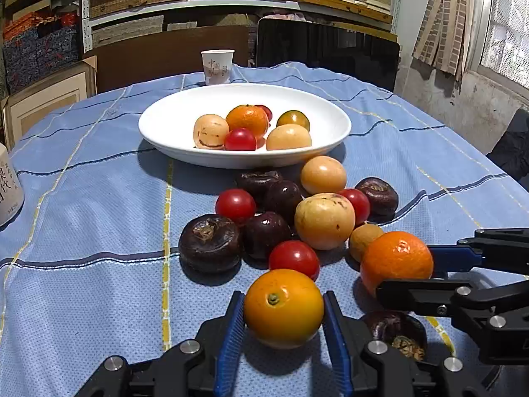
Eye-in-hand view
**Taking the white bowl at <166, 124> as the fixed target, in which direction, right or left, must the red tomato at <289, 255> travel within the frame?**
left

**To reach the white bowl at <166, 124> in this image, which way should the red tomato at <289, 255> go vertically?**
up

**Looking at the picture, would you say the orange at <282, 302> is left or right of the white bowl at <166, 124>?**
right

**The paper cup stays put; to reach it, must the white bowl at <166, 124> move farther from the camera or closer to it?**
farther

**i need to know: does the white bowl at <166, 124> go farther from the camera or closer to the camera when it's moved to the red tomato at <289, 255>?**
closer

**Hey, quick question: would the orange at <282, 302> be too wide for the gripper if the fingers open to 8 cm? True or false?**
False.

